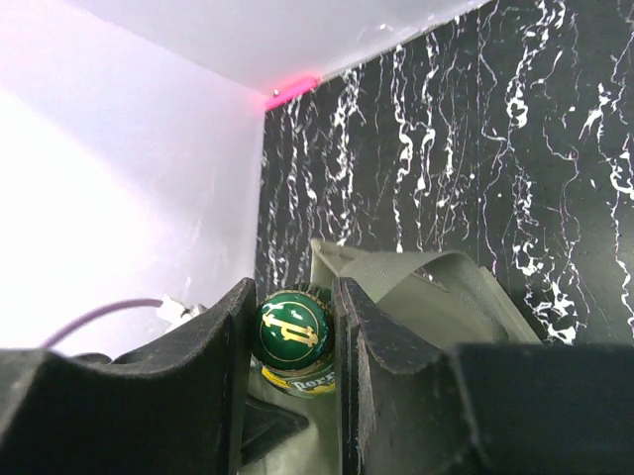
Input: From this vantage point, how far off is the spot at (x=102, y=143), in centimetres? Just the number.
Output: 68.7
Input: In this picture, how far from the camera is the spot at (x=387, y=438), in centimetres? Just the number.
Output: 6.4
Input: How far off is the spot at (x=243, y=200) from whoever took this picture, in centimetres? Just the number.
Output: 89.1
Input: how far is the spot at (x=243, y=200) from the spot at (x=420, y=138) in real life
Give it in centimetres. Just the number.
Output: 44.2
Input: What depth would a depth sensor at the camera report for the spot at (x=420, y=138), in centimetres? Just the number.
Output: 60.5
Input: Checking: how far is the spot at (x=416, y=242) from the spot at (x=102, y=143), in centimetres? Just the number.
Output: 56.8
